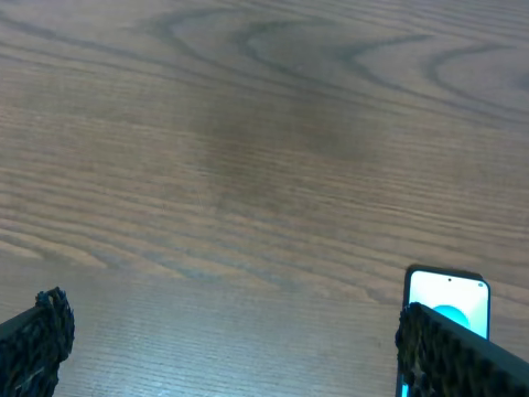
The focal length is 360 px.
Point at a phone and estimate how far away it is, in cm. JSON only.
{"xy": [449, 290], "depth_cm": 32.3}
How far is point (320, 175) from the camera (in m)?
0.351
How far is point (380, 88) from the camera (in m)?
0.372
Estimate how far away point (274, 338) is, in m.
0.321
